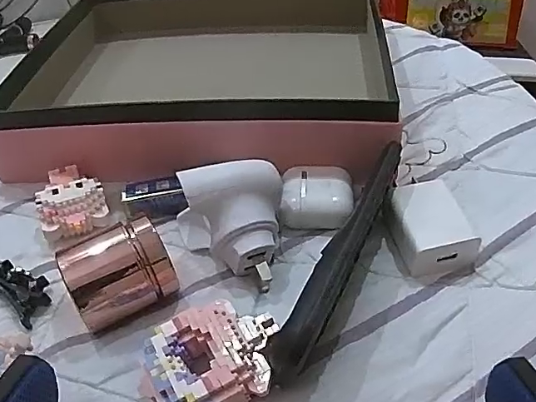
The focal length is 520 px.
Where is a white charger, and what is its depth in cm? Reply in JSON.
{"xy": [433, 234], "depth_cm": 25.9}
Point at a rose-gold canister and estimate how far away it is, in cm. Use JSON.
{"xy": [118, 275], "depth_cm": 23.6}
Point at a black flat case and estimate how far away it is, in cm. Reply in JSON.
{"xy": [341, 250], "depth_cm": 22.8}
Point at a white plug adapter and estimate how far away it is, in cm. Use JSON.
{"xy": [233, 206], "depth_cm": 26.1}
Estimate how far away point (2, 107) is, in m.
0.340
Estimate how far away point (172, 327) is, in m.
0.228
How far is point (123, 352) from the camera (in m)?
0.240
